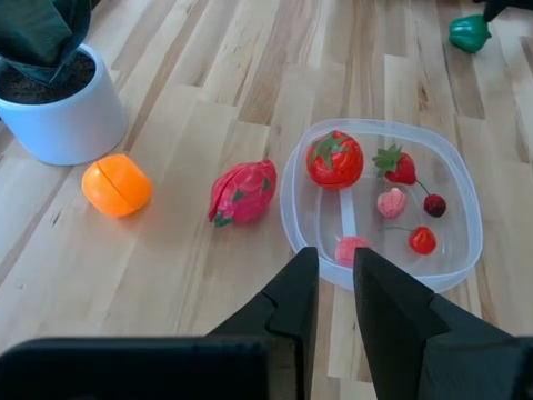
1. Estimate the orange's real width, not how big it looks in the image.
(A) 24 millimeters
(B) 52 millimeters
B
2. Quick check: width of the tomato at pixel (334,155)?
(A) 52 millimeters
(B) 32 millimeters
A
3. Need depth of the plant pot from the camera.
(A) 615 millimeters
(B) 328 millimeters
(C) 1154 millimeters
B
